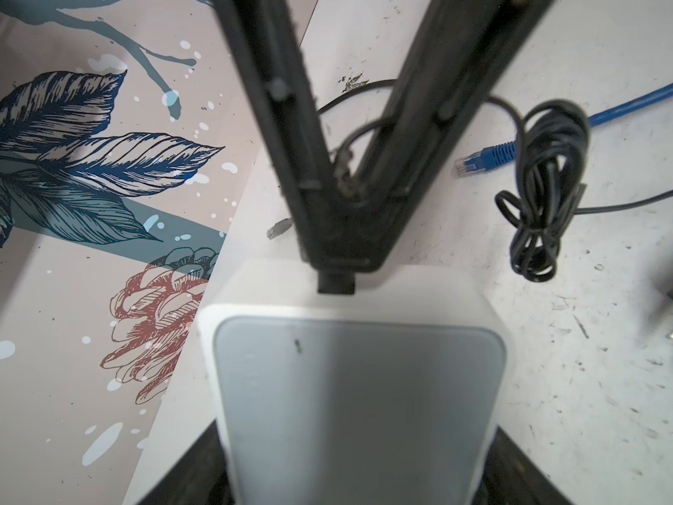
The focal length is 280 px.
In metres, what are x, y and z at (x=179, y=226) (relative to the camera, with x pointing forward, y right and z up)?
(0.512, -0.274, 0.044)

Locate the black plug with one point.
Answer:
(336, 283)

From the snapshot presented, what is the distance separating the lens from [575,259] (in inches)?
6.05

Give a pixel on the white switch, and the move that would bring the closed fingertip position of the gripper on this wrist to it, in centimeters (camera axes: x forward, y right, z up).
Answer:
(359,393), offset (-2.8, 0.2, 1.8)

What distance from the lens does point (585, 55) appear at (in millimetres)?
180

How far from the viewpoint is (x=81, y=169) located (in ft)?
1.404

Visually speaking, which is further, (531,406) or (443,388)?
(531,406)

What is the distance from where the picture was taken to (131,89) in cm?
44.8

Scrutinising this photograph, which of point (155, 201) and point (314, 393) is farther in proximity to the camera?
point (155, 201)

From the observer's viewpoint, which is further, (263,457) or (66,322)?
(66,322)

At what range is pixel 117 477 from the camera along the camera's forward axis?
1.656 ft

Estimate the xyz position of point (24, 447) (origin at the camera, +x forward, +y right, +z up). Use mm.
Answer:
(433, -443, -260)

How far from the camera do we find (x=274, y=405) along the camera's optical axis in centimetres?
7.0

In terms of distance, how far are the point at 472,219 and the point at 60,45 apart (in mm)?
562

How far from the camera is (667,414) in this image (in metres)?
0.117

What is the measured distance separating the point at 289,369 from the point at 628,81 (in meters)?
0.241

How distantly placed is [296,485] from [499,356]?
6.1 centimetres

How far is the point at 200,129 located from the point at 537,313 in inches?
21.81

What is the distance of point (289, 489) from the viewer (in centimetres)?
7.7
